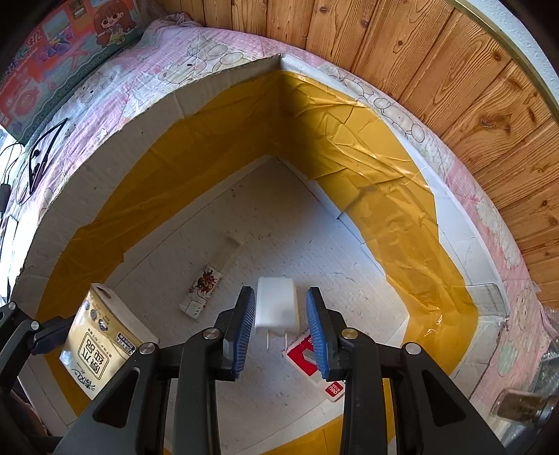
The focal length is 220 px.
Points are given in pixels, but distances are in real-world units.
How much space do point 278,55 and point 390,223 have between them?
0.133m

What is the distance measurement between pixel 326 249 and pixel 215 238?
0.100 meters

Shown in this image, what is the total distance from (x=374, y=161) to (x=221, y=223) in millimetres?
137

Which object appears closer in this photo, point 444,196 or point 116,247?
point 444,196

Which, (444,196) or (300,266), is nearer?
(444,196)

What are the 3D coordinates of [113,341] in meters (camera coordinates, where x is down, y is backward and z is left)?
(0.054, -0.077, 0.086)

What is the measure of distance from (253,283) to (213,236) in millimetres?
55

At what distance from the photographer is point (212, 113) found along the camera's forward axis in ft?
0.372

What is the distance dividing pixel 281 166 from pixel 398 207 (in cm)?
12.4

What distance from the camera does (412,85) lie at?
21.1 centimetres

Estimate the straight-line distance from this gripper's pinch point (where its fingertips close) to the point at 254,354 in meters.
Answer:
0.077

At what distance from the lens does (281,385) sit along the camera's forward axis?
6.30 inches

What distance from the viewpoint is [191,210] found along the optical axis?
182 millimetres

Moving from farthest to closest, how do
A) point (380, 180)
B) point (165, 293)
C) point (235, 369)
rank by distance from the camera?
point (165, 293), point (380, 180), point (235, 369)

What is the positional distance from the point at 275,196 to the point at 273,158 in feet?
0.136

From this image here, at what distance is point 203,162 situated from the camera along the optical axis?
5.75 inches

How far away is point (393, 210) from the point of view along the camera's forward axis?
12.6 centimetres

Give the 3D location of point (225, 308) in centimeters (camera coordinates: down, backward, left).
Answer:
(6.1, -17.4, 4.6)

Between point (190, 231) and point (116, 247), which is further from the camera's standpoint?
point (190, 231)

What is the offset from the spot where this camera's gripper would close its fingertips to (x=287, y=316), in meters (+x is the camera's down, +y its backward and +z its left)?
(0.025, -0.031, -0.005)

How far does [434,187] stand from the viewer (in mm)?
86

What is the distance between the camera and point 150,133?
9.3 cm

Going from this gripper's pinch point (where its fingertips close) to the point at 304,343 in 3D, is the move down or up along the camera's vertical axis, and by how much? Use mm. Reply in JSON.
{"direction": "down", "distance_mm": 48}

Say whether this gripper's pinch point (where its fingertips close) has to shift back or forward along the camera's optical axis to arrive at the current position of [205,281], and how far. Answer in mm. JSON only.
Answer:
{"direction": "forward", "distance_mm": 38}

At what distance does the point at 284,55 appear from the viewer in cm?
9.6

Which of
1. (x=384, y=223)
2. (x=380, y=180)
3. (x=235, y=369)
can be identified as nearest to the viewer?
(x=235, y=369)

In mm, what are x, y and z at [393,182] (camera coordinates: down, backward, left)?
(-32, -109, -66)
